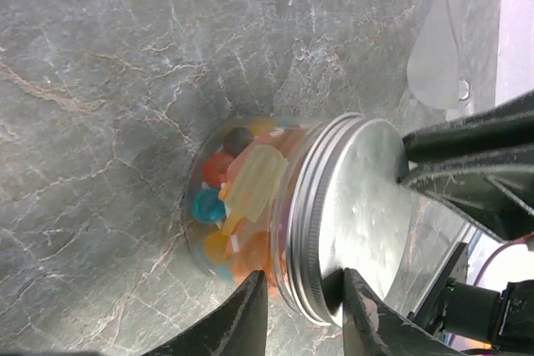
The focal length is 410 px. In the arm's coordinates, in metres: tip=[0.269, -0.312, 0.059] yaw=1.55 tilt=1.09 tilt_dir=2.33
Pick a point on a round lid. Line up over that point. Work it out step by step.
Round lid: at (350, 235)
Spot straight below the gripper: (205, 255)
Gap right in the image ≈ 0.009 m
Gap up in the image ≈ 0.016 m
Image right, in the arm's axes = (cos(yaw), sin(yaw)) = (cos(1.55), sin(1.55)) = (0.021, 1.000)
Image up, in the arm's axes = (-sin(yaw), cos(yaw)) = (-1.000, 0.021)
Move = gap right × image right + gap up × image up = 0.009 × (0.021, 1.000) + 0.016 × (-1.000, 0.021) = (-0.016, 0.009) m
Target = tip + move = (0.269, -0.312) + (-0.016, 0.009) = (0.253, -0.303) m
Distance to move = √((-0.016)² + 0.009²) = 0.018 m
Already lined up (within 0.02 m)? 0.018 < 0.02, so yes
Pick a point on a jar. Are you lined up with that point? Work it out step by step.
Jar: at (297, 202)
Spot straight below the gripper: (205, 255)
Gap right in the image ≈ -0.010 m (measured in the arm's xy plane; from this camera angle, the point appears right of the landing spot)
Gap up in the image ≈ 0.030 m
Image right, in the arm's axes = (cos(yaw), sin(yaw)) = (cos(1.55), sin(1.55)) = (0.021, 1.000)
Image up, in the arm's axes = (-sin(yaw), cos(yaw)) = (-1.000, 0.021)
Move = gap right × image right + gap up × image up = -0.010 × (0.021, 1.000) + 0.030 × (-1.000, 0.021) = (-0.030, -0.009) m
Target = tip + move = (0.269, -0.312) + (-0.030, -0.009) = (0.239, -0.321) m
Distance to move = √((-0.030)² + (-0.009)²) = 0.031 m
Lined up (within 0.02 m)? 0.031 ≥ 0.02, so no
